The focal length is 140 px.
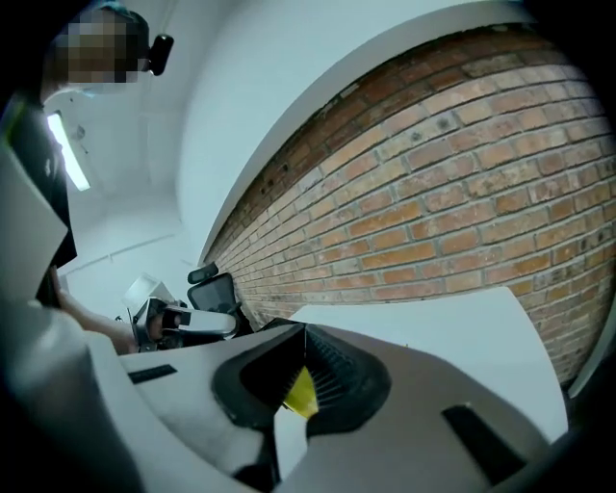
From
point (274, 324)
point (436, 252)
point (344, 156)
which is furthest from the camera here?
point (274, 324)

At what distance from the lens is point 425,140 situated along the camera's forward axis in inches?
9.79

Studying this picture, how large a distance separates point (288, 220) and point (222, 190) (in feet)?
1.344

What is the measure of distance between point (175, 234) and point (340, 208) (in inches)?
112.53

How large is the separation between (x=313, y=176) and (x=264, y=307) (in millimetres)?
986

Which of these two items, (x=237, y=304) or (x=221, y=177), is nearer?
(x=221, y=177)

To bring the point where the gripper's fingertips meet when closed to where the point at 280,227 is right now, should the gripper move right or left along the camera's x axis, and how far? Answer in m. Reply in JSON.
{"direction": "left", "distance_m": 0.123}

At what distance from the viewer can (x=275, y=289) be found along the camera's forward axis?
86.6 cm

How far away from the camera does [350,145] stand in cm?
37.2

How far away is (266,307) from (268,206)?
0.756 m

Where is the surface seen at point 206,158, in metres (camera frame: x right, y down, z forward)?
(-0.660, -0.592, 0.740)

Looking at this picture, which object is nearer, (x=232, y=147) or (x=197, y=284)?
(x=232, y=147)

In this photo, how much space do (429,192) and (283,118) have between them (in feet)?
1.495

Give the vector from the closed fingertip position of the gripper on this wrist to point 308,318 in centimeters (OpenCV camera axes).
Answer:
(0.8, 23.4, 46.8)

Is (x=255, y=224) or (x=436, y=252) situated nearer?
(x=436, y=252)

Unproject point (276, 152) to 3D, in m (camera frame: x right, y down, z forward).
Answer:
(-0.136, -0.417, 0.551)

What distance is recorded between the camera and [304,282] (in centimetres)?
67.5

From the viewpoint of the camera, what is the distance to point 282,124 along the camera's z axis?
370 millimetres

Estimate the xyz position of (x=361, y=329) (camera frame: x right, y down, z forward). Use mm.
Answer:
(155, 235, 381)

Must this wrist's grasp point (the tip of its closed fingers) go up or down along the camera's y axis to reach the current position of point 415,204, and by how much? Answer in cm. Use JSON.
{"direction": "up", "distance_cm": 17.0}

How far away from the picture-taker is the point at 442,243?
298mm

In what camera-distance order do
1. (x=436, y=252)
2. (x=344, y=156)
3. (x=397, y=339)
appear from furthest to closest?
(x=344, y=156) > (x=436, y=252) > (x=397, y=339)

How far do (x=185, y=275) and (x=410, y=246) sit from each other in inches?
112.52

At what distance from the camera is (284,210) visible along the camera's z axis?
0.625 meters

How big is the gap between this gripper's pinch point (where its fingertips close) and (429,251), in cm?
40.1

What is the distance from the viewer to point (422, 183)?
0.293 m

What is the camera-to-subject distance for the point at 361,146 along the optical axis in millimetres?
356
